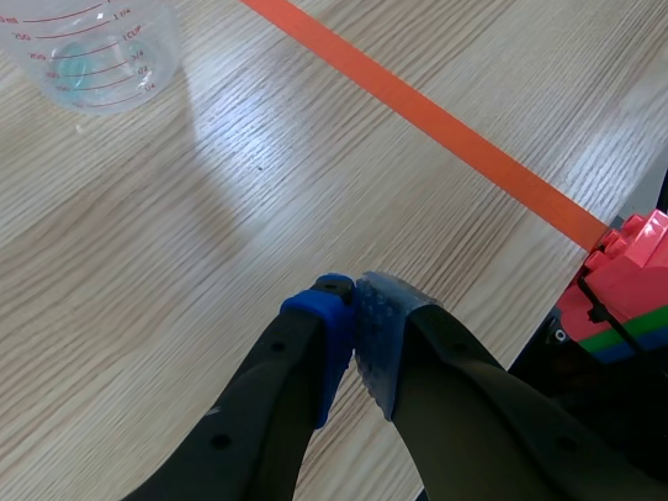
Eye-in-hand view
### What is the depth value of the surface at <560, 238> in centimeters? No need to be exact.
24

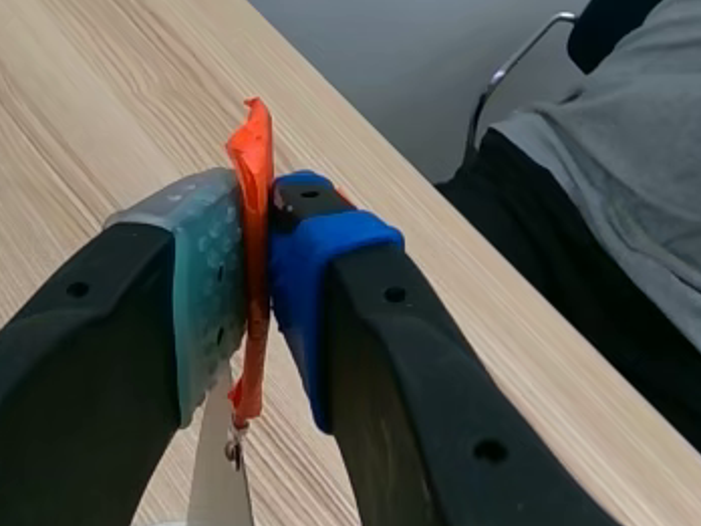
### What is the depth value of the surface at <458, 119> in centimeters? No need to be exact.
114

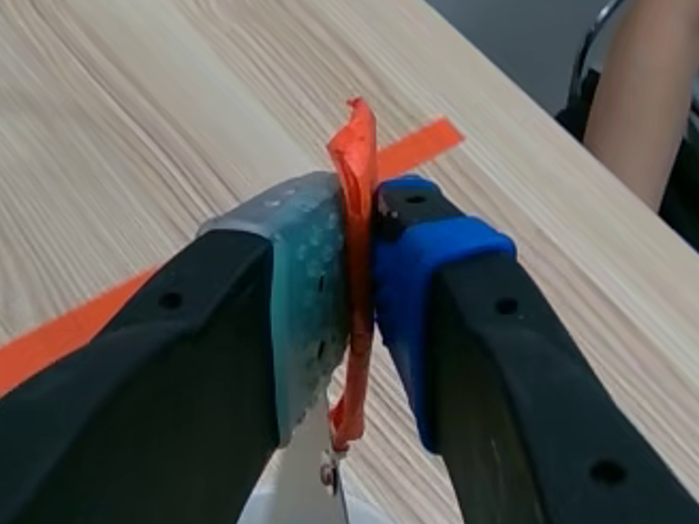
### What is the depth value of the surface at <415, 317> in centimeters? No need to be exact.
11

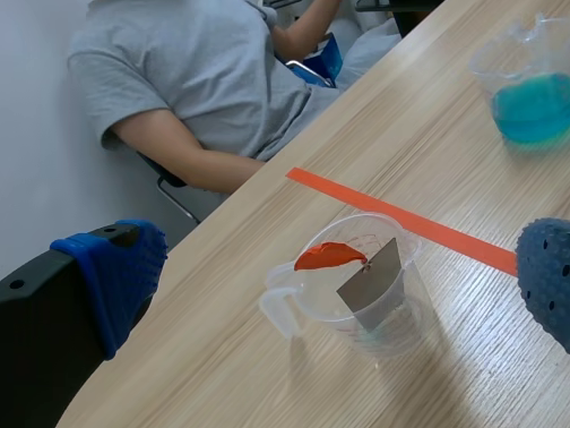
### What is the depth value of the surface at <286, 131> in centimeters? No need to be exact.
93

